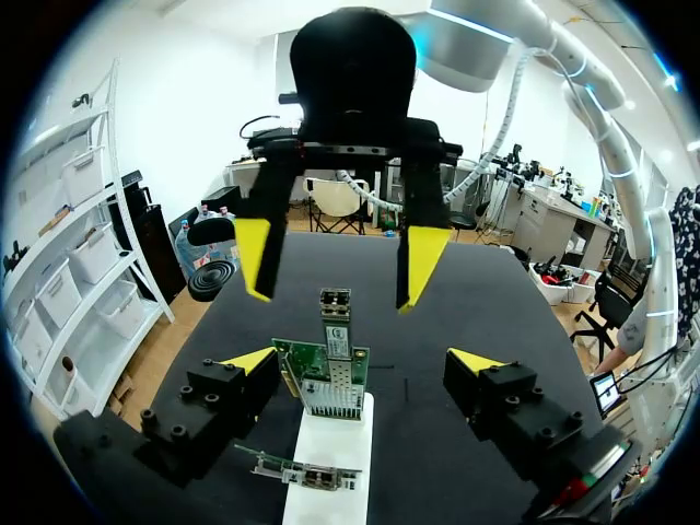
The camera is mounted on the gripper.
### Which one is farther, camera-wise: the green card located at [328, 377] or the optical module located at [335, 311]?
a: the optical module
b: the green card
b

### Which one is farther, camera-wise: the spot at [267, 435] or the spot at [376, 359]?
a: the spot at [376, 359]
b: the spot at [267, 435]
a

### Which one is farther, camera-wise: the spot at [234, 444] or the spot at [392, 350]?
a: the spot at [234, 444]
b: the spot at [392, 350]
b

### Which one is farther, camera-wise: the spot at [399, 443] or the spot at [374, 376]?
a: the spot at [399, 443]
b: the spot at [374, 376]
b

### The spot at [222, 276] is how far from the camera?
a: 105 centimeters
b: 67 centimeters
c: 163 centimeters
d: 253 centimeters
a

